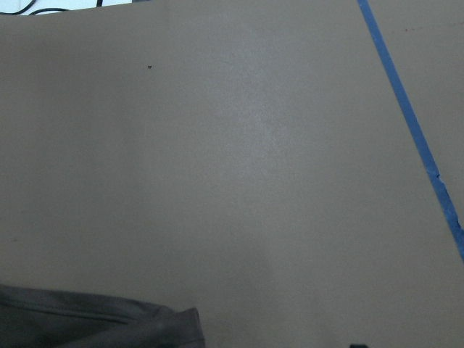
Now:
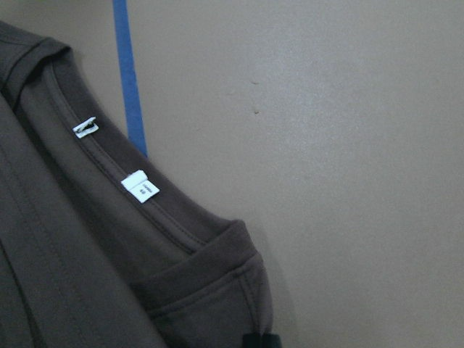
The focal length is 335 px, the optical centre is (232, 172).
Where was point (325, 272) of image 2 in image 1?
out of view
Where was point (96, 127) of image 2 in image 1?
out of view
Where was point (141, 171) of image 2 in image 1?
out of view
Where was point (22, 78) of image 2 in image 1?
out of view
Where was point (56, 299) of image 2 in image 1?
out of view
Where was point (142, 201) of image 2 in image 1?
out of view
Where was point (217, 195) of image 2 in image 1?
out of view
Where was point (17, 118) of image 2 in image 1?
out of view
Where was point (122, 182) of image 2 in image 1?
out of view
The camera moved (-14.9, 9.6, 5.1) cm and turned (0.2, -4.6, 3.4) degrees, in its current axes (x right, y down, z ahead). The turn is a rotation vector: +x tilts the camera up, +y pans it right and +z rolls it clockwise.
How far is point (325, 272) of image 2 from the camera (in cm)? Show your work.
In image 1: out of view, so can't triangulate
Depth: about 16.8 cm
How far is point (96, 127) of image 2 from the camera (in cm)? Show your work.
In image 1: out of view, so can't triangulate
Depth: about 20.6 cm
